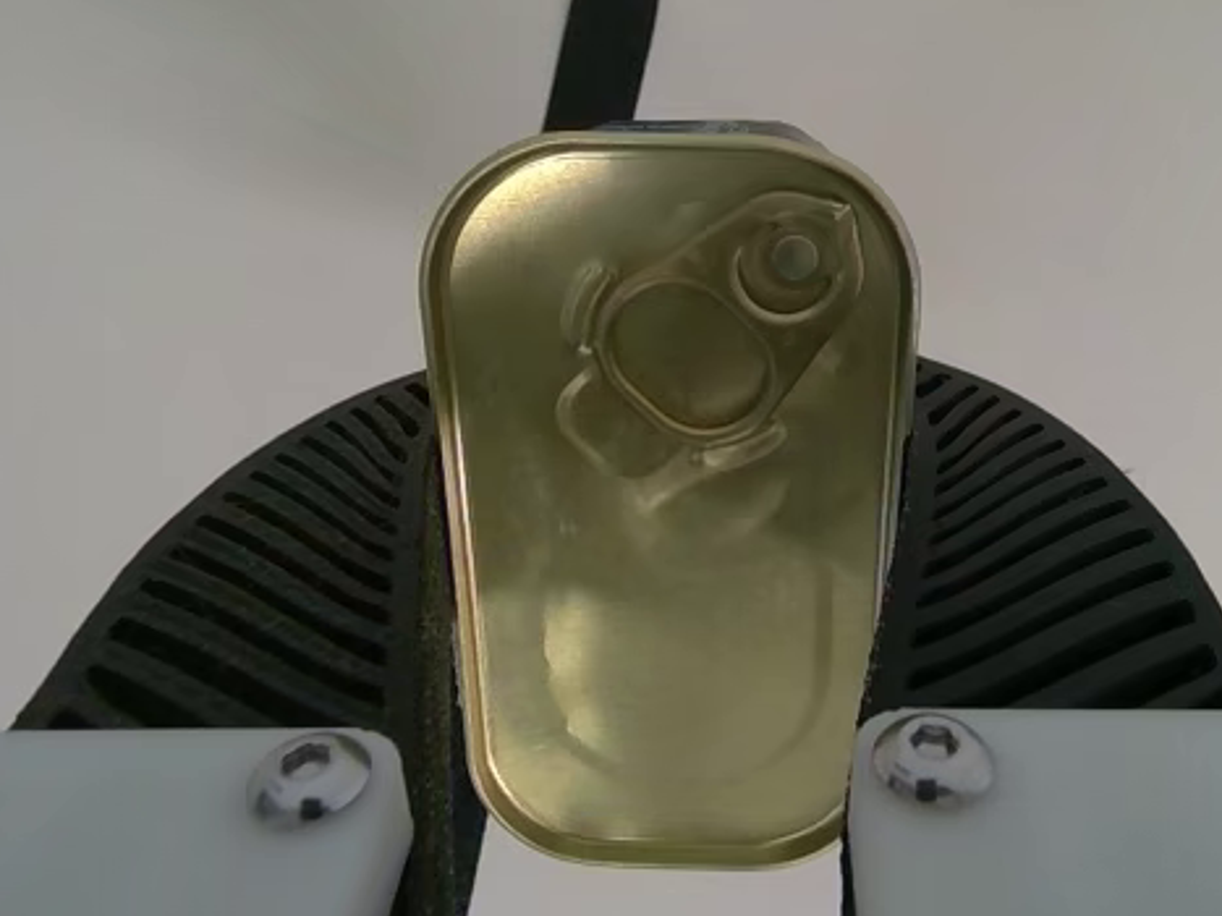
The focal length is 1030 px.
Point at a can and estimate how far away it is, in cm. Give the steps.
Pixel: (671, 312)
Edge pixels: (669, 124), (669, 864)
Apparent size = 864 − 124 = 740 px
Physical size ≈ 8.5 cm
Distance = focal length × physical size / apparent size = 1030 × 8.5 / 740 = 11.8 cm
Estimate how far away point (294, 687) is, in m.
0.076
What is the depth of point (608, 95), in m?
0.293
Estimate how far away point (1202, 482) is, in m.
0.385
